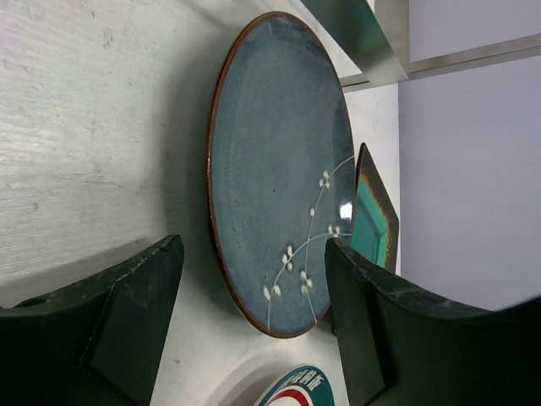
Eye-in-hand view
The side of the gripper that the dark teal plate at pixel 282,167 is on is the right.
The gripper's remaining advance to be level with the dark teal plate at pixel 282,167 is 9.2 cm.
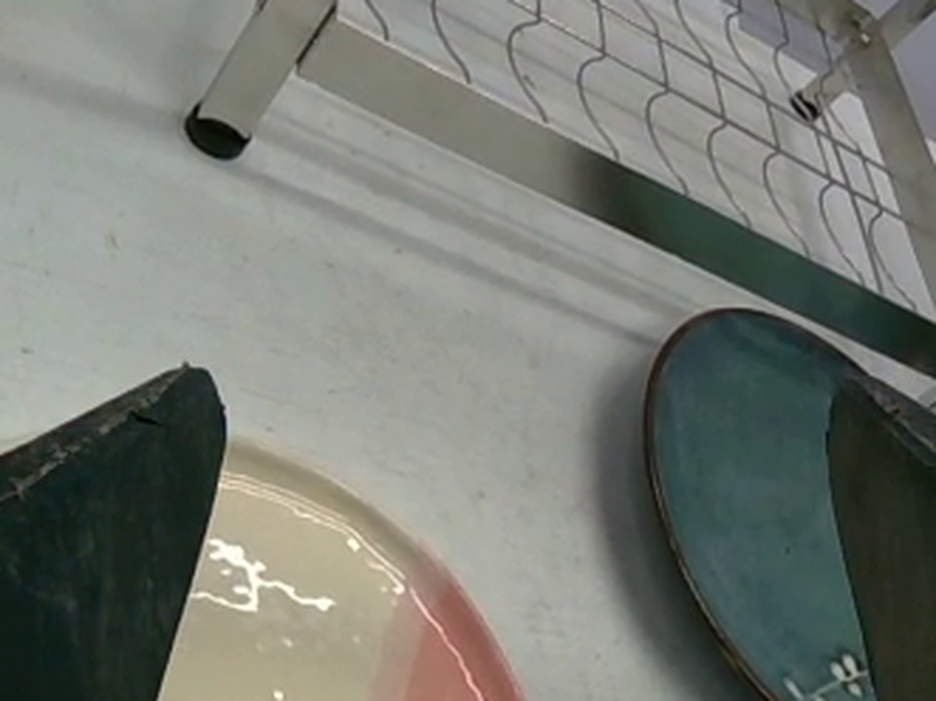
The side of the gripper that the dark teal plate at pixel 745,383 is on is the right.
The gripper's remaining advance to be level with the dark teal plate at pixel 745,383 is 19.6 cm.
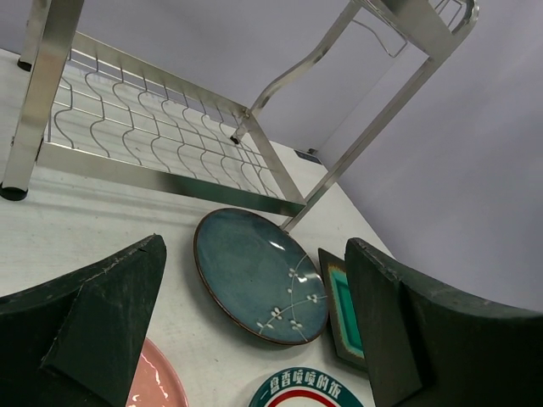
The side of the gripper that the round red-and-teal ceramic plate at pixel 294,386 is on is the right.
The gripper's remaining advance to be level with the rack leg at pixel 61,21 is 17.8 cm.
